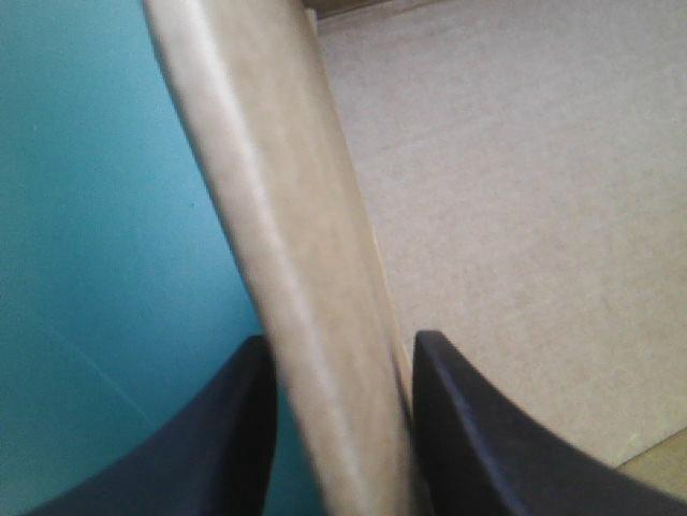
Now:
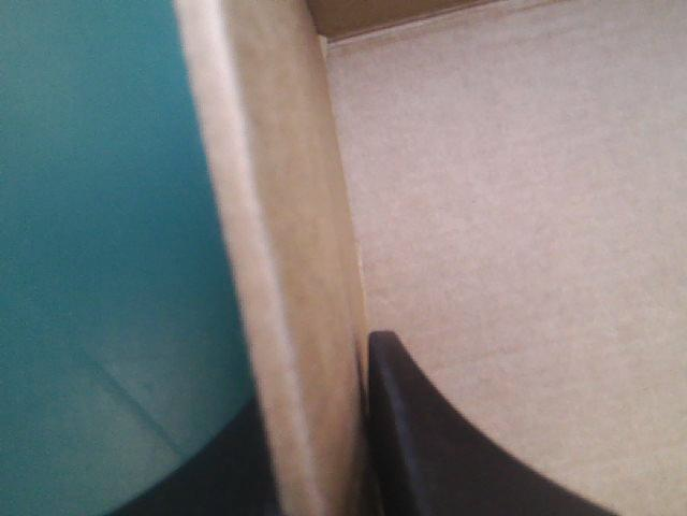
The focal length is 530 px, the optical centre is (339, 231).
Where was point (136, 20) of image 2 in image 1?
[102, 177]
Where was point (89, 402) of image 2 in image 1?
[65, 365]
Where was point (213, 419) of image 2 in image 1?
[135, 369]
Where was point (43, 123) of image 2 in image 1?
[50, 224]
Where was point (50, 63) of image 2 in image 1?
[56, 196]
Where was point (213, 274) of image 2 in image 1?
[137, 293]
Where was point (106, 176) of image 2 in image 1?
[82, 248]
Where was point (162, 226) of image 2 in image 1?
[111, 271]
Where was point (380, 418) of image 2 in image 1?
on the gripper
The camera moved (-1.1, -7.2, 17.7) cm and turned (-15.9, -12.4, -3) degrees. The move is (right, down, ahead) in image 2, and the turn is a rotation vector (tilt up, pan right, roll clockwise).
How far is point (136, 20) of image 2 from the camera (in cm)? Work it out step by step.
Same point in image 1: (102, 177)
Lens distortion: small
With the camera's turn undone = (102, 177) rotated by (15.9, 12.4, 3) degrees = (225, 19)
Disparity in x = 225 - 136 = 89 px
Pixels from centre = 225 - 339 = -114 px
Depth = (focal length * move right - pixels from centre * move ahead) / disparity = (530 * (-1.1) - (-114) * 17.7) / 89 = (-583 - (-2017.8)) / 89 = 1434.8 / 89 = 16.1 cm
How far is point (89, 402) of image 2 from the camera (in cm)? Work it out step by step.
Same point in image 1: (65, 365)
Lens distortion: small
With the camera's turn undone = (65, 365) rotated by (15.9, 12.4, 3) degrees = (201, 200)
Disparity in y = 200 - 402 = -202 px
Pixels from centre = 200 - 231 = -31 px
Depth = (focal length * move down - pixels from centre * move ahead) / disparity = (530 * (-7.2) - (-31) * 17.7) / (-202) = (-3816 - (-548.7)) / (-202) = -3267.3 / (-202) = 16.2 cm
